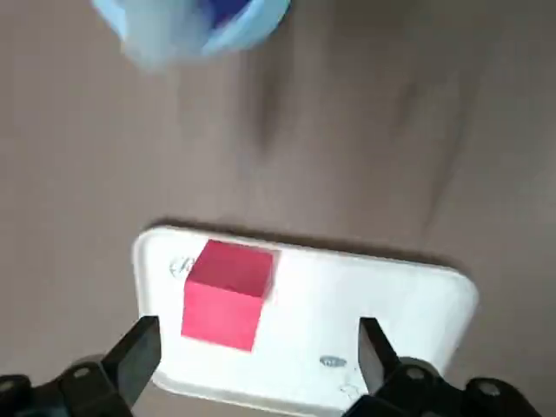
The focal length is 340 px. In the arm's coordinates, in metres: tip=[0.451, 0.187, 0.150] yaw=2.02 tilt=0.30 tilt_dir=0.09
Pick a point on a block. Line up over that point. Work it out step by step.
Block: at (228, 294)
Going straight down, the gripper lands at: (291, 204)
Error right in the image ≈ -0.043 m
Error up in the image ≈ -0.055 m
Image right, in the arm's axes = (cos(yaw), sin(yaw)) = (cos(2.02), sin(2.02)) = (-0.434, 0.901)
Image up, in the arm's axes = (-sin(yaw), cos(yaw)) = (-0.901, -0.434)
Move = error right × image right + error up × image up = -0.043 × (-0.434, 0.901) + (-0.055) × (-0.901, -0.434) = (0.068, -0.015) m
New position = tip + move = (0.451, 0.187) + (0.068, -0.015) = (0.519, 0.172) m
Distance to move = √(0.068² + (-0.015)²) = 0.070 m
Lined up before moving (within 0.02 m)? 0.070 ≥ 0.02, so no
